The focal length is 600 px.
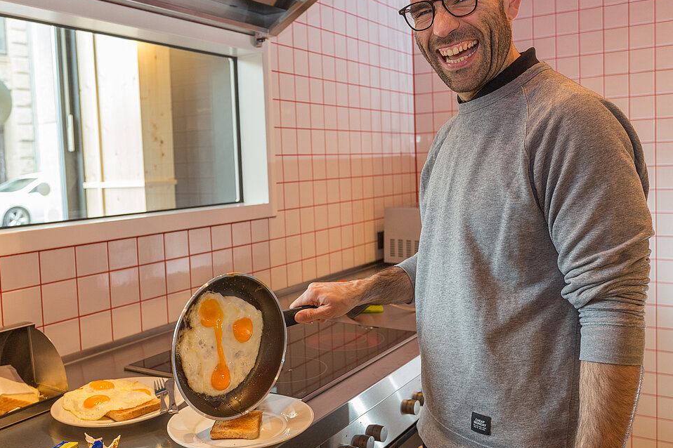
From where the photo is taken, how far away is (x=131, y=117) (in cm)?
219

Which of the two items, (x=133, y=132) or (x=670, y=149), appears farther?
(x=670, y=149)

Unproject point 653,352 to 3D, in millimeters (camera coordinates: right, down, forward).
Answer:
(1363, 551, 2642)

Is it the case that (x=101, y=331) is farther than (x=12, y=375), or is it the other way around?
(x=101, y=331)

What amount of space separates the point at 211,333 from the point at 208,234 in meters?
0.77

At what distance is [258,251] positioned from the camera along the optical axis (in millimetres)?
2057

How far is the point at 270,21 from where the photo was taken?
186 cm

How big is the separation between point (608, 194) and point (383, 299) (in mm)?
541

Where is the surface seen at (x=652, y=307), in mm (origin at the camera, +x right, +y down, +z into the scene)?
(1360, 360, 2637)

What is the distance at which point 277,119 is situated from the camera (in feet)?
6.97

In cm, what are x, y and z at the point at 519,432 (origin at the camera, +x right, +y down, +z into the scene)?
(28, 33, 96)

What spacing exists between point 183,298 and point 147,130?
653 millimetres

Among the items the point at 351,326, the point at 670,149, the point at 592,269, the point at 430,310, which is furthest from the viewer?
the point at 670,149

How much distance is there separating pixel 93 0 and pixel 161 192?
0.73 metres

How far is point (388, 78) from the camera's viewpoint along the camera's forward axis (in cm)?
287

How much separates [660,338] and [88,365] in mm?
2310

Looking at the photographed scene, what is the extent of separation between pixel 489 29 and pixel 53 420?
3.57 feet

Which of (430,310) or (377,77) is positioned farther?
(377,77)

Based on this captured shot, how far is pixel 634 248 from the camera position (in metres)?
0.83

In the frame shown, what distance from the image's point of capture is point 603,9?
2.63 metres

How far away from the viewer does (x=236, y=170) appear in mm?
2107

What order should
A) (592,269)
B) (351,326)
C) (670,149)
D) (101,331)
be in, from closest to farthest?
(592,269), (101,331), (351,326), (670,149)

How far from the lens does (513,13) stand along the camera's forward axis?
1.04 m
